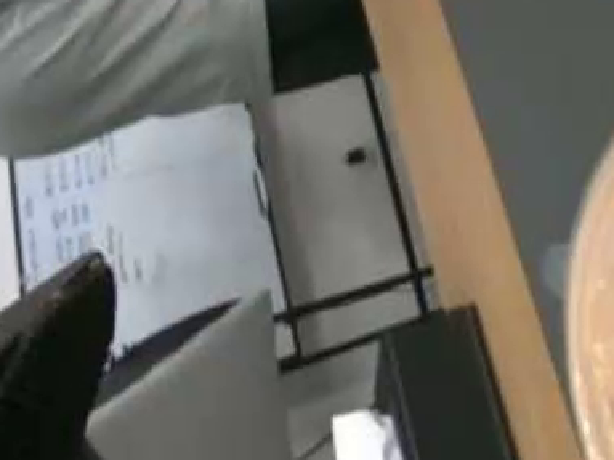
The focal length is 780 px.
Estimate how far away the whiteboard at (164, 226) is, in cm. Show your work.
True size ≈ 95.8 cm
Opposite edges: (20, 264), (269, 200)
Apparent size = √((269 - 20)² + (264 - 200)²) = 257 px
Depth = focal length · true size / apparent size = 780 · 95.8 / 257 = 290.8 cm
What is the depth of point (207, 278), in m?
3.044
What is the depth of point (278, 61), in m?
1.488
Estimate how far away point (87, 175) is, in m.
3.065
